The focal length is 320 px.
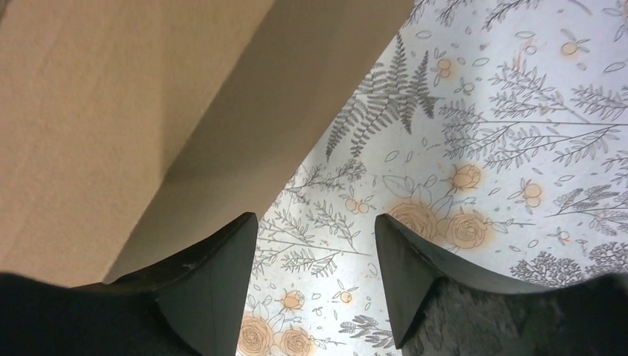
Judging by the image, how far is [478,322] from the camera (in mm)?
54

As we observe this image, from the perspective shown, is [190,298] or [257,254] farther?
[257,254]

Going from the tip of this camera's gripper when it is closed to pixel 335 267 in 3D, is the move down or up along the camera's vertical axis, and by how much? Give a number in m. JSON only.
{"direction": "down", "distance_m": 0.053}

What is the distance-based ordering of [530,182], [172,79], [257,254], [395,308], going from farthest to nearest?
[257,254] → [530,182] → [395,308] → [172,79]

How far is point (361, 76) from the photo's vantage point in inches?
9.24

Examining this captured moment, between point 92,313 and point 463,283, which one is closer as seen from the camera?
point 92,313

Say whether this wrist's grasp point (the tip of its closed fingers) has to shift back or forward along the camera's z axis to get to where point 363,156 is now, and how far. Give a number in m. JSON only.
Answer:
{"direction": "forward", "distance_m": 0.104}

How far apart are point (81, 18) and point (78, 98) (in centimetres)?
2.1

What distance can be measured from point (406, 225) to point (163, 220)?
18.2cm

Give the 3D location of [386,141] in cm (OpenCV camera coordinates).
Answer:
(5.3, -3.1, 24.8)

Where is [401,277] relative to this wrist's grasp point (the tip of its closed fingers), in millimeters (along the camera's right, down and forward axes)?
(28, 12, -48)

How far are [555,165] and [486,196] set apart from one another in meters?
0.049

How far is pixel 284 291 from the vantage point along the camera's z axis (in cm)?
27.9

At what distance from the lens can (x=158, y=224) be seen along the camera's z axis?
0.382ft

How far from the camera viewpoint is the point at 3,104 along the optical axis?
93 mm

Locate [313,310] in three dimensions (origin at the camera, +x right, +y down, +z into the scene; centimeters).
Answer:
(-0.3, 11.0, 27.3)

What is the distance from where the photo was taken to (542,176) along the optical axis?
0.221 m

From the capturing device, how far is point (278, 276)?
0.280 metres

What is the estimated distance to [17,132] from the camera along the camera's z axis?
0.094m

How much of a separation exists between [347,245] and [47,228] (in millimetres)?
198

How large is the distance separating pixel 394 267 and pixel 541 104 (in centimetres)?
18.6

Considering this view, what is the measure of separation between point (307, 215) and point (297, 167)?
0.133ft

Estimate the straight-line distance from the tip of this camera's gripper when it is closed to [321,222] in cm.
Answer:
11.8

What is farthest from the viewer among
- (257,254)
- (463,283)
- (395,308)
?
(257,254)

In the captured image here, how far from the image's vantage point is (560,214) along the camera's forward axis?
0.721 feet

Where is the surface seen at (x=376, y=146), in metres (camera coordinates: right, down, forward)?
(0.046, -0.027, 0.250)
